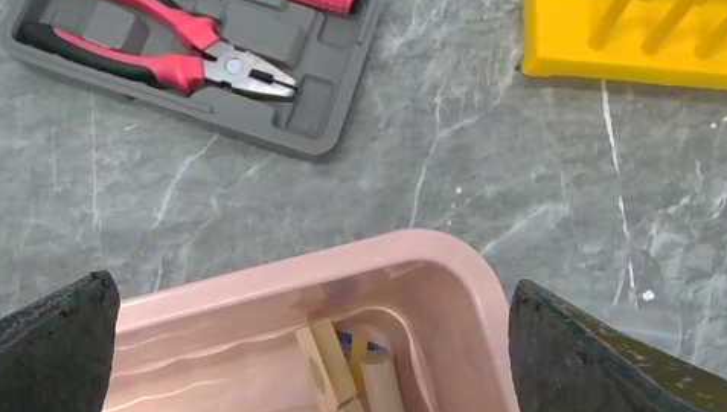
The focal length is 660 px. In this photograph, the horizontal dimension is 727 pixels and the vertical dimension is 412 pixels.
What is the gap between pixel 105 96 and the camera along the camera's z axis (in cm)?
38.5

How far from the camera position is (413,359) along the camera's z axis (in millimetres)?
355

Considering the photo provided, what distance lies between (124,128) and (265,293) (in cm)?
20.5

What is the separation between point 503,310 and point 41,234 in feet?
0.870

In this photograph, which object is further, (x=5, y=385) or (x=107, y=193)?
(x=107, y=193)

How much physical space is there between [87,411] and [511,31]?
366 millimetres

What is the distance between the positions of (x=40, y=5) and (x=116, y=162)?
0.104 meters

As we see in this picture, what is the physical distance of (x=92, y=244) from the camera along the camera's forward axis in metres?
0.364

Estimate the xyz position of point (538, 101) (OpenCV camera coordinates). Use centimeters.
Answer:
(10.9, -6.5, 41.6)

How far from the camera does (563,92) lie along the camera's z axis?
1.375 feet

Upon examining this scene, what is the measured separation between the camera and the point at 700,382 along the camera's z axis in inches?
3.54

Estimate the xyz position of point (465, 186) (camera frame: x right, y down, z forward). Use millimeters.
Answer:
(61, -11, 397)

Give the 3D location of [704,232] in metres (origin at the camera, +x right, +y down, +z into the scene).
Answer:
(0.208, 0.016, 0.406)

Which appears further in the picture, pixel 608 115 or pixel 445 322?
pixel 608 115

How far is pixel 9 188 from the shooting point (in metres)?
0.367

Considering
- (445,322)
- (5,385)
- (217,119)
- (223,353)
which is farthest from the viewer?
(217,119)

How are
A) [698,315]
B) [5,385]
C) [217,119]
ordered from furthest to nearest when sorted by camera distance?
[698,315] → [217,119] → [5,385]

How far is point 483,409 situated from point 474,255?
68 millimetres

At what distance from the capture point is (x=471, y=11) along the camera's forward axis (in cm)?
42.6

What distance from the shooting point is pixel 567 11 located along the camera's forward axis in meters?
0.400

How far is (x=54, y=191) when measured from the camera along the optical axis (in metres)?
0.369

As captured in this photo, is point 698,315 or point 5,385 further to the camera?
point 698,315

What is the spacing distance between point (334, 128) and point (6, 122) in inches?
7.55
